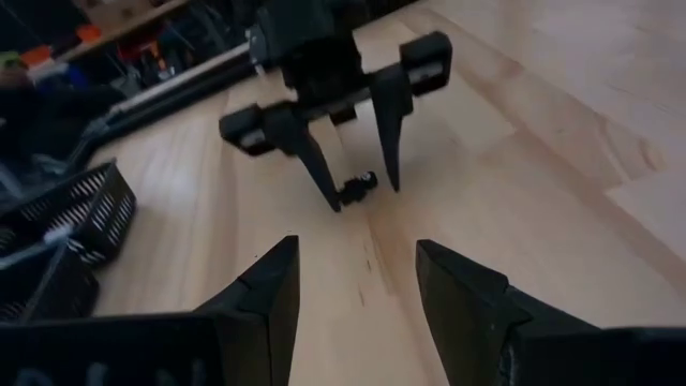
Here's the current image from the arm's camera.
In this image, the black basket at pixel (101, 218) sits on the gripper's left.
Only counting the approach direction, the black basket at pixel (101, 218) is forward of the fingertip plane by 0.205 m.
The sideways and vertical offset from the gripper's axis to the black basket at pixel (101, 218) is 0.245 m left and 0.077 m down.
